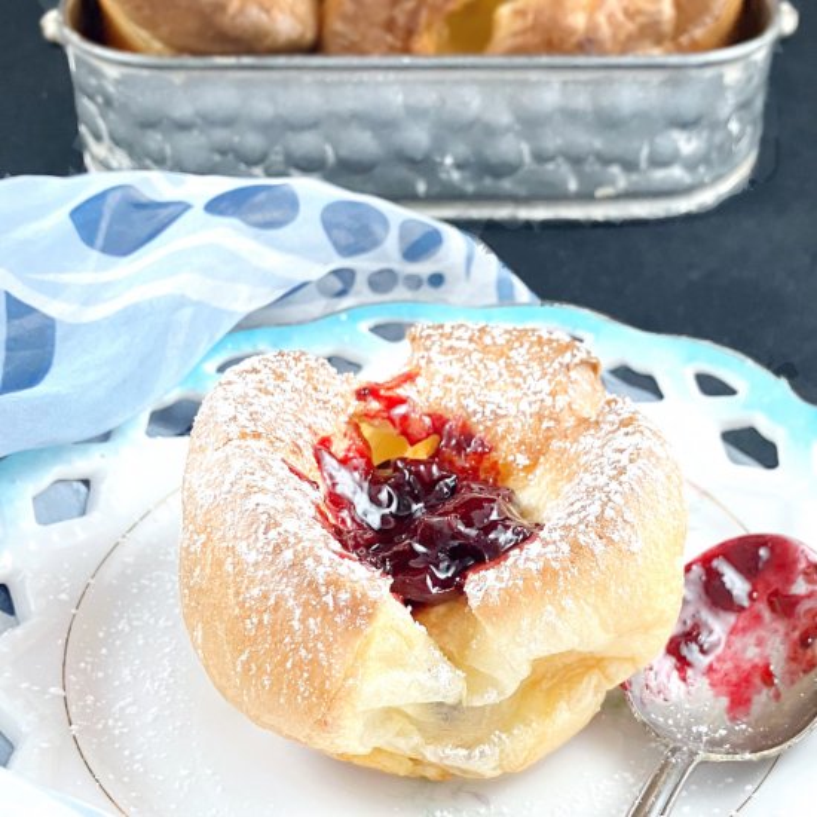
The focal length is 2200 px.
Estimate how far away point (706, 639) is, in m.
0.416
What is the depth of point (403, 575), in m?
0.392
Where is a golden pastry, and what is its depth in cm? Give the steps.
Position in the image: (430, 547)
Endpoints: (180, 569), (684, 534)
Size in pixels = √((684 - 180)² + (569 - 534)²) = 505 px
True size ≈ 9.0 cm
Depth = focal length · true size / size in pixels = 2200 · 9.0 / 505 = 39.2 cm
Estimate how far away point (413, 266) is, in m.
0.532
